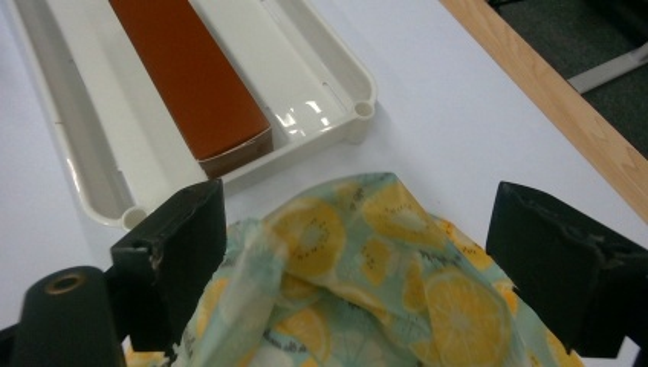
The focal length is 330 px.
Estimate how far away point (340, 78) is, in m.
0.278
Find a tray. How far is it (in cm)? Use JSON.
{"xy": [132, 164], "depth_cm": 24.1}
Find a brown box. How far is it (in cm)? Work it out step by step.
Location: (217, 113)
Edge pixels: (161, 92), (223, 57)
Apparent span = sqrt((223 - 161)^2 + (92 - 57)^2) = 71 px
True span: about 4.5 cm
Depth = focal length * true span / apparent span = 330 * 4.5 / 71 = 20.9 cm
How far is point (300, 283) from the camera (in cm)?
21.0
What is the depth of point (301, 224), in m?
0.159
